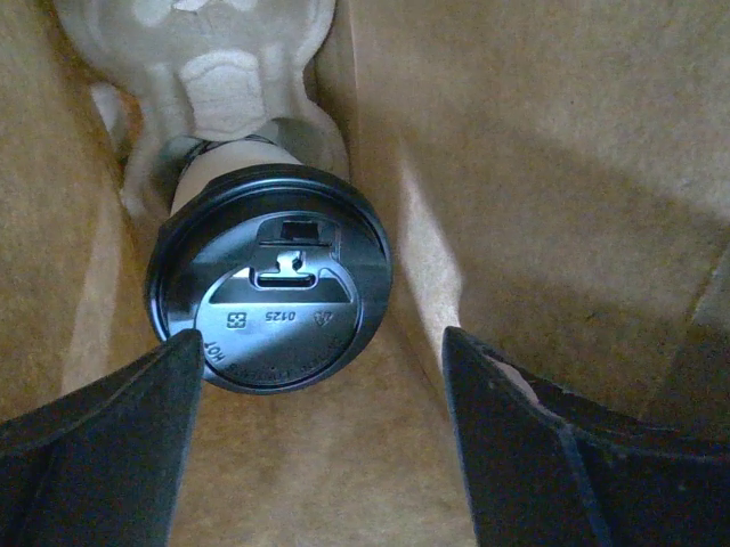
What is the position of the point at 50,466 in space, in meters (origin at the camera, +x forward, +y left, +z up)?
(0.063, 0.043, -0.026)

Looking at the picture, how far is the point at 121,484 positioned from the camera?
85 mm

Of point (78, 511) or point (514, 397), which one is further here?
point (514, 397)

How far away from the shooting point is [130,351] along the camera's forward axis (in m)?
0.211

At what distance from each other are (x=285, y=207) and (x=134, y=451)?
3.10 inches

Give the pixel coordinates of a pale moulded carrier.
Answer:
(225,68)

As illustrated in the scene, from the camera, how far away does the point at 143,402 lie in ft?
0.312

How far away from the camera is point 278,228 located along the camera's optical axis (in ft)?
0.485

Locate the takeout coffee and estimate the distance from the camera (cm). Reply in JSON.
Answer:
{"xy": [269, 279], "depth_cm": 14.8}

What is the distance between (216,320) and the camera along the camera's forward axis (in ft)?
0.490

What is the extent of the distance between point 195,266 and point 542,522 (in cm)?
10.8

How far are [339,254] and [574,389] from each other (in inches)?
2.90

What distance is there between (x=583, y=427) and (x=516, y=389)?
2.0cm

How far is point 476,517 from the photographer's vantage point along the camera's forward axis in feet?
0.388

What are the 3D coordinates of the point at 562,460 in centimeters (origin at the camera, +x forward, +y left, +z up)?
(7.5, -2.9, -2.8)

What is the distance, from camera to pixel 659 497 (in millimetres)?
55

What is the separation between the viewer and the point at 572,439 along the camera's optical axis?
0.238ft

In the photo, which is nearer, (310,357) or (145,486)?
(145,486)

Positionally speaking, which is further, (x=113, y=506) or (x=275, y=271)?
(x=275, y=271)
